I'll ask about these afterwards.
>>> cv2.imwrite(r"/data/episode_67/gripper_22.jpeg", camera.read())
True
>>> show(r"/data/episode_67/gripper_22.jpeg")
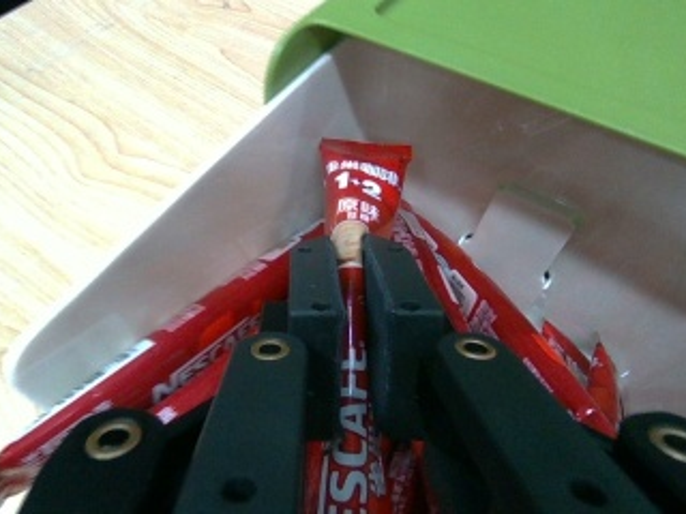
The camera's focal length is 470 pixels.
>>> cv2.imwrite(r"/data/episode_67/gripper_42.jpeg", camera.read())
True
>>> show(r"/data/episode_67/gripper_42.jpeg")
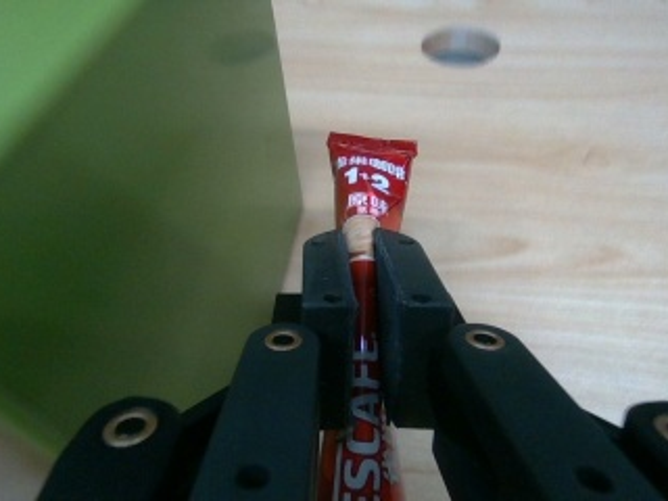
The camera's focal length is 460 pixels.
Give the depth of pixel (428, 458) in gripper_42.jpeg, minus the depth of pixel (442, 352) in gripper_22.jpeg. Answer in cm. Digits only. 7.4
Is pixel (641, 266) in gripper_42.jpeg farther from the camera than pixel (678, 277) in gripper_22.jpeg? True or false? True
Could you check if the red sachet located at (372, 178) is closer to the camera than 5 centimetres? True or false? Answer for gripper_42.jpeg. False
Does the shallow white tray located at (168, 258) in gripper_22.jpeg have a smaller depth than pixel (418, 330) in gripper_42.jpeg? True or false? False
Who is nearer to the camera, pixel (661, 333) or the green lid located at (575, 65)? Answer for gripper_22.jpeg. green lid located at (575, 65)
